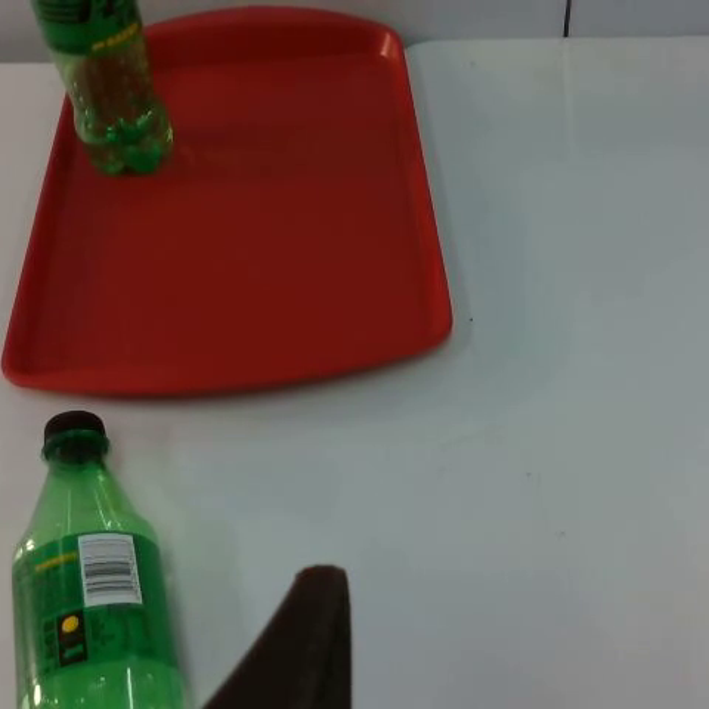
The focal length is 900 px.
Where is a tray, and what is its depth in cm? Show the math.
Location: (257, 251)
Edges: (31, 232), (426, 171)
Apparent span = sqrt((426 - 31)^2 + (232 - 171)^2) = 400 px
Actual span: about 26.1 cm
Distance = focal length * actual span / apparent span = 900 * 26.1 / 400 = 58.7 cm
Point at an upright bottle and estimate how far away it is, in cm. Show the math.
Location: (107, 81)
Edges: (68, 93), (149, 70)
Apparent span = sqrt((149 - 68)^2 + (93 - 70)^2) = 84 px
Actual span: about 5.4 cm
Distance = focal length * actual span / apparent span = 900 * 5.4 / 84 = 57.9 cm
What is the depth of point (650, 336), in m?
0.518
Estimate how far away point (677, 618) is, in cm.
40.7
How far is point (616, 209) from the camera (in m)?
0.591
